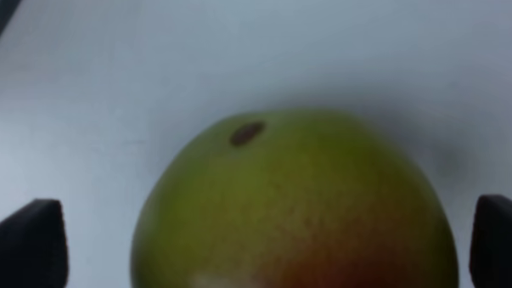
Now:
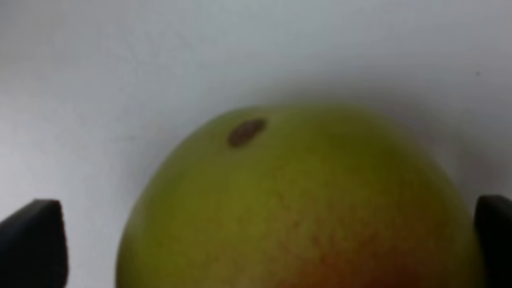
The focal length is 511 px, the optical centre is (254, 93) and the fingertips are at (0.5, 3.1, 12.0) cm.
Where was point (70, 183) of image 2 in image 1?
[80, 184]
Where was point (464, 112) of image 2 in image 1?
[441, 117]
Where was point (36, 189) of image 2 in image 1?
[47, 188]
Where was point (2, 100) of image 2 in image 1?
[17, 106]
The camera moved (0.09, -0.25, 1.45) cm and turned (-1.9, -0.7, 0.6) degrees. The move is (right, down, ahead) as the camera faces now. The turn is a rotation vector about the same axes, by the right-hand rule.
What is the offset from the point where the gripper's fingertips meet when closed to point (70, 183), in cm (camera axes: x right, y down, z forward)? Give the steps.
Same point in image 1: (80, 184)
Lens distortion: small
Without the rotation = (80, 184) rotated by (1.9, 0.7, -0.6) degrees = (89, 168)
Disparity in x = 89 - 70 = 19 px
Pixels from centre = 89 - 254 = -165 px
Depth = (focal length * move right - pixels from centre * move ahead) / disparity = (511 * 0.09 - (-165) * 1.45) / 19 = (45.99 - (-239.25)) / 19 = 285.24 / 19 = 15.0 cm
Right of the camera = (x - centre x) * depth / focal length = (70 - 254) * 15.0 / 511 = -5.4 cm
Down from the camera = (y - centre y) * depth / focal length = (183 - 93) * 15.0 / 511 = 2.6 cm
Offset = (right, down, depth) - fingertips = (-5.4, 2.6, 15.0) - (0.5, 3.1, 12.0) = (-5.9, -0.5, 3.0) cm
Would the fingertips close on that exact spot? no
